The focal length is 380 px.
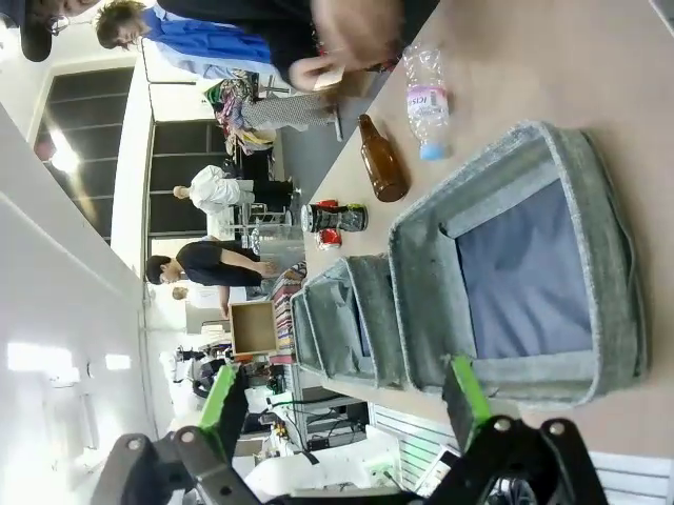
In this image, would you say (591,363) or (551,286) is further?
(551,286)

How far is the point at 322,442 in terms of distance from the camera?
2.359 meters

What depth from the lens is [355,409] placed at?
2602 millimetres

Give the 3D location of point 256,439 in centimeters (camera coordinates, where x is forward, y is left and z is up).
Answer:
(303.8, 70.6, -158.5)

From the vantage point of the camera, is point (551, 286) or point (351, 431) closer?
point (551, 286)

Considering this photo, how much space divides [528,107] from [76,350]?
358.6 cm

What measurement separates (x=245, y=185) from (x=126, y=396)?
116.91 inches

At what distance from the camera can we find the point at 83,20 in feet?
10.800

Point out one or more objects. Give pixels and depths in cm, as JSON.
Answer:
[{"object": "dark can", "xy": [334, 217], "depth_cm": 75.8}, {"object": "Can basket", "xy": [420, 294], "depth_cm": 49.3}]

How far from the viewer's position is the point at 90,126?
171.23 inches

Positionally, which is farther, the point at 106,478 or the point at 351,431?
the point at 351,431

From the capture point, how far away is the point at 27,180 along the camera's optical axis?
200.4 centimetres

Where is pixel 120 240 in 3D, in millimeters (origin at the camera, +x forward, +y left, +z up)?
(4779, 3055, 265)

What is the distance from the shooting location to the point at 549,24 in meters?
0.290

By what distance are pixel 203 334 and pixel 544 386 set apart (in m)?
5.725

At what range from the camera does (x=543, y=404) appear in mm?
250

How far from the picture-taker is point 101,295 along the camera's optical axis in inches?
141.98

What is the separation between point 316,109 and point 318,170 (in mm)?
1697
